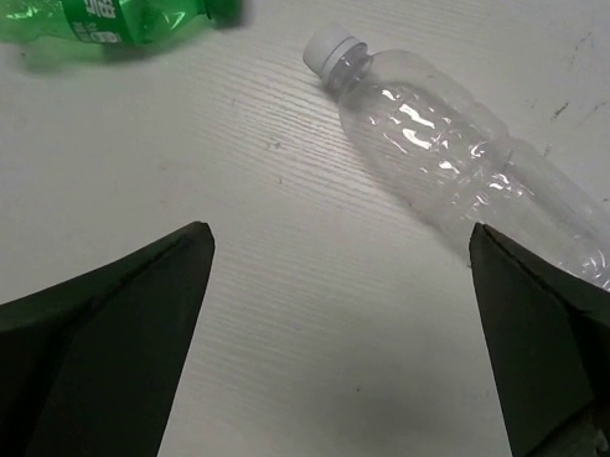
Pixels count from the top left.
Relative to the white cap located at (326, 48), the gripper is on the right.
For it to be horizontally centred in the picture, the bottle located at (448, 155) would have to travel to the left.
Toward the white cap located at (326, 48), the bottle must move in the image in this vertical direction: up.
